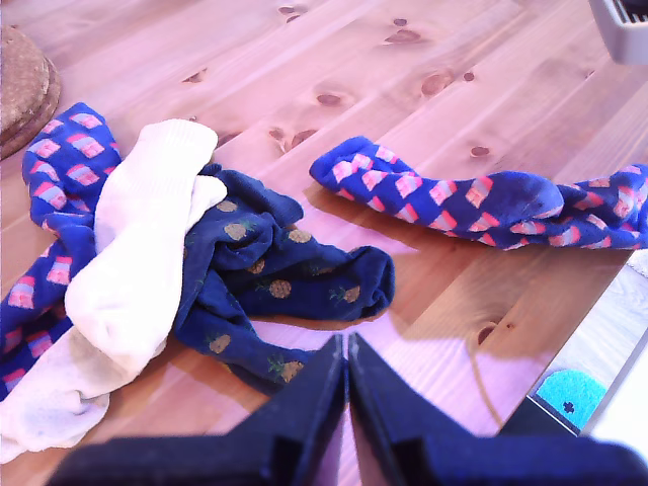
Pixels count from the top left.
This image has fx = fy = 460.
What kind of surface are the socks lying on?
They are lying on a wooden surface with visible knots and plank lines.
is the point at <515, 156> nearer to camera compared to the point at <319, 253>
(yes/no)
No.
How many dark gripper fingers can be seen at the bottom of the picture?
There are two dark gripper fingers.
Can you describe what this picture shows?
A gripper is held over a wooden surface with white, patterned blue and pineapple-print socks lying on it.
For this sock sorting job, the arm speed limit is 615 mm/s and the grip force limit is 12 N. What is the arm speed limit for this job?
615 mm/s
I want to know how far the point at <515, 156> is from the pale white sock @ <143, 254>. No need to be exact. Answer in a sentence.
A straight line from the point at <515, 156> to the pale white sock @ <143, 254> would be 33 centimetres long.
